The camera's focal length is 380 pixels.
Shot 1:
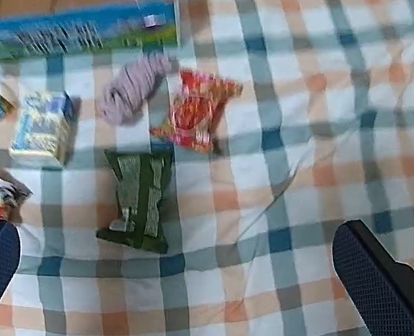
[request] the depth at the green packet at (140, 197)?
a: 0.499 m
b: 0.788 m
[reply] a
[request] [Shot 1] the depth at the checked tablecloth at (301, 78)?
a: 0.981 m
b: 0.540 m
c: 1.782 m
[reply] b
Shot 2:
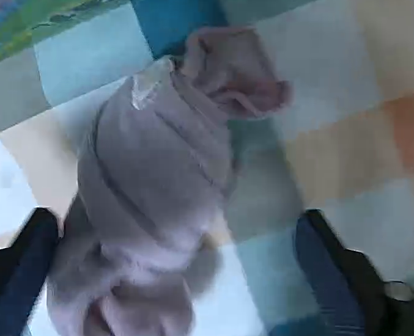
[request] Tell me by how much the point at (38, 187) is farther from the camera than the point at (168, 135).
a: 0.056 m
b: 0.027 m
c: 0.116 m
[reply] b
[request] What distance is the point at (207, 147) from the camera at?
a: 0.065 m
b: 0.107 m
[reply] b
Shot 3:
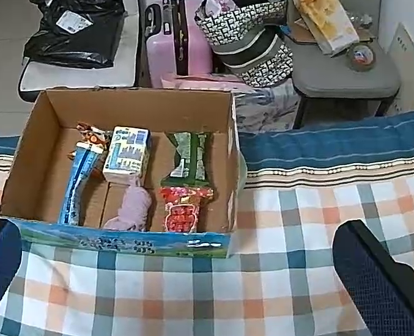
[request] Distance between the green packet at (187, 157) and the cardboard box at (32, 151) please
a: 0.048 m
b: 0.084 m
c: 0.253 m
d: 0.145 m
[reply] c
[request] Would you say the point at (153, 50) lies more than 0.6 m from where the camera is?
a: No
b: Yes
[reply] b
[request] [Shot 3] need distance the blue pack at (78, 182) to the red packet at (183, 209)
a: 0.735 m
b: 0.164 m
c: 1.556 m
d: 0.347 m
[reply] b
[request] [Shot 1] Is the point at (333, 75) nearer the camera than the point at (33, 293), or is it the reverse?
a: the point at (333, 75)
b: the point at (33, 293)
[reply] b
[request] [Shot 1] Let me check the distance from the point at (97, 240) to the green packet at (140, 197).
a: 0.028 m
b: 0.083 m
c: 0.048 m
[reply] b
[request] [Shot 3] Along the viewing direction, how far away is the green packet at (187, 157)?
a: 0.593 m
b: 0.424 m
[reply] a
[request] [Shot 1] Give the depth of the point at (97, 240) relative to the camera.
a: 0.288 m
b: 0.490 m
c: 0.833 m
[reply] b
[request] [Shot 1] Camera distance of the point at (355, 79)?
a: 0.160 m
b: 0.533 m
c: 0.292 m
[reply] b
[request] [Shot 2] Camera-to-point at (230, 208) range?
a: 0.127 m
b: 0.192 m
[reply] a
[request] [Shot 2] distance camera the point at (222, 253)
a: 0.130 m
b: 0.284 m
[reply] a
